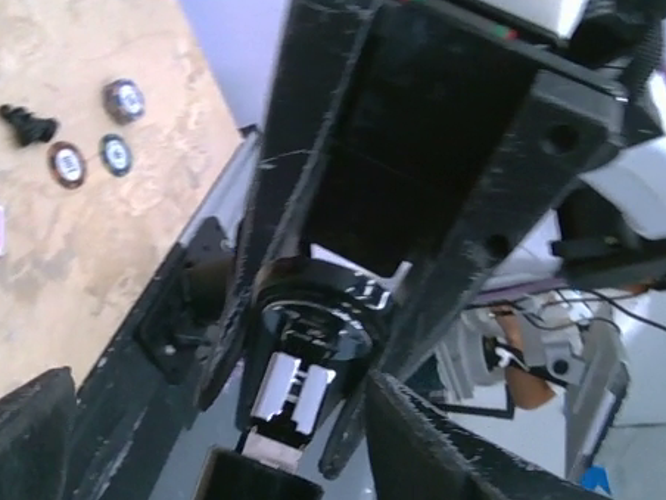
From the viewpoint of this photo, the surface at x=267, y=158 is 18 cm away.
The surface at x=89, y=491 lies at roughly 45 cm from the camera.
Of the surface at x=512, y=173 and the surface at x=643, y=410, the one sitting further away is the surface at x=643, y=410.
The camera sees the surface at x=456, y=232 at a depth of 18 cm.
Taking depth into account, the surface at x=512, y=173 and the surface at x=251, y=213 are 7 cm apart.
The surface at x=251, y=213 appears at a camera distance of 18 cm.
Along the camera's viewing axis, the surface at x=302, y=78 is 17 cm out.
